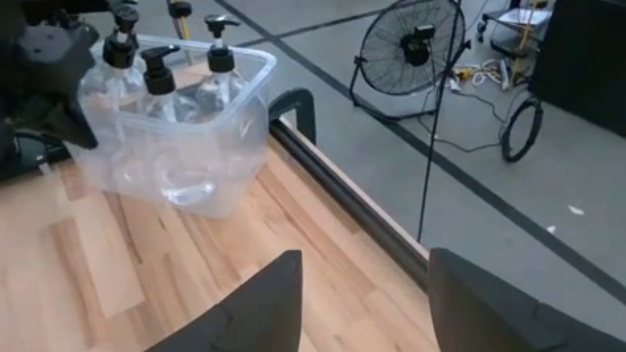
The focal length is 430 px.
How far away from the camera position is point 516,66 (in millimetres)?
2529

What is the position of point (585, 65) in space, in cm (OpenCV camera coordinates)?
(135.2, -54.7, 207.9)

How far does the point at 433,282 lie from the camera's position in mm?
100

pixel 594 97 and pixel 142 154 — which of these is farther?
pixel 594 97

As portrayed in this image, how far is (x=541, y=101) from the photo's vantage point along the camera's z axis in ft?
7.646

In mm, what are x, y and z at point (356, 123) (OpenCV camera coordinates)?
(228, -267, 2219)

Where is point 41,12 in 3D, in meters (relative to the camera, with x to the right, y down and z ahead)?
(-0.503, -0.303, 0.824)

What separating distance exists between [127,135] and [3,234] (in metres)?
0.212

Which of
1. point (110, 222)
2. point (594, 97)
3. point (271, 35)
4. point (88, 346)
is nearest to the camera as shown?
point (88, 346)

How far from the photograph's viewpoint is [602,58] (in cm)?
200.5

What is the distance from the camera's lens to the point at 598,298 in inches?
54.16

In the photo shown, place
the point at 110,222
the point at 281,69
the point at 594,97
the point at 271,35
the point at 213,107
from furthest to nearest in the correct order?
the point at 271,35, the point at 281,69, the point at 594,97, the point at 110,222, the point at 213,107

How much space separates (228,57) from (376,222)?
0.849ft

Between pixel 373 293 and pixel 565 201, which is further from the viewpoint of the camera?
pixel 565 201

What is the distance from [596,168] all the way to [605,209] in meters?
0.276

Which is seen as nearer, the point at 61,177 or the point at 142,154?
the point at 142,154

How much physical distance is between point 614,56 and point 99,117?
2.271m

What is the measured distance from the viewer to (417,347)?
0.401 metres

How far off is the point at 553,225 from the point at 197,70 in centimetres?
157.8

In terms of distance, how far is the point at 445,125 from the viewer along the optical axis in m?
2.187

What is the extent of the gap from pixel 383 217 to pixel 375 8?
10.719ft

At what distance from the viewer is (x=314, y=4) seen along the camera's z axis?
138.81 inches

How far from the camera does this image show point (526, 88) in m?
2.442
